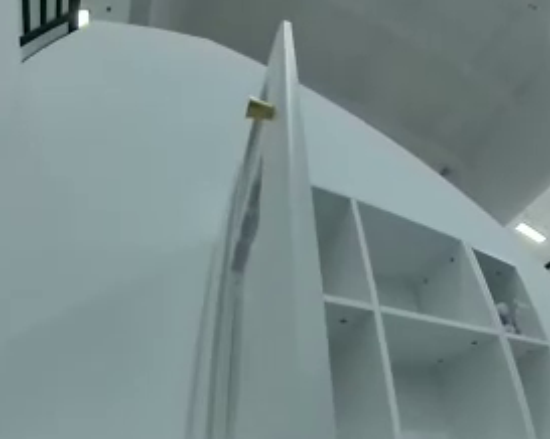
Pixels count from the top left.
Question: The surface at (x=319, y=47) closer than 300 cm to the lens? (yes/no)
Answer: No

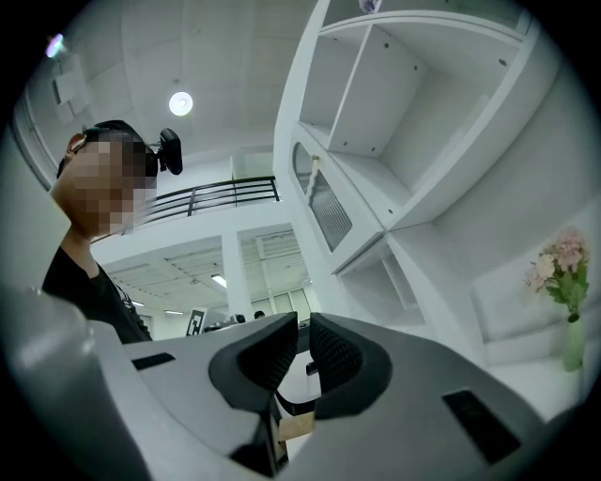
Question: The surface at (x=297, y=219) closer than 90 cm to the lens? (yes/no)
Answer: No

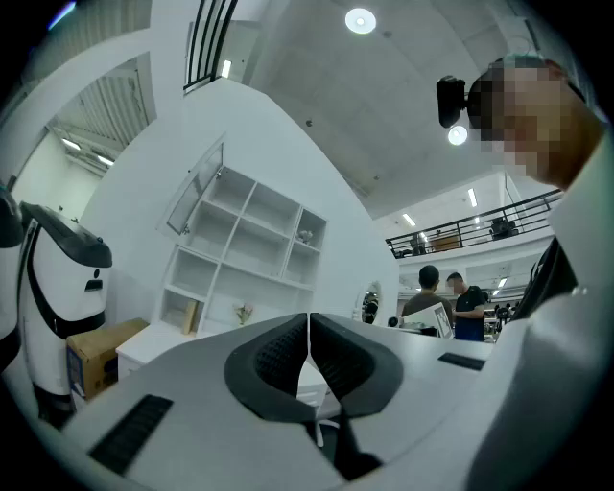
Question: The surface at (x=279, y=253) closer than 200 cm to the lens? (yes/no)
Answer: Yes

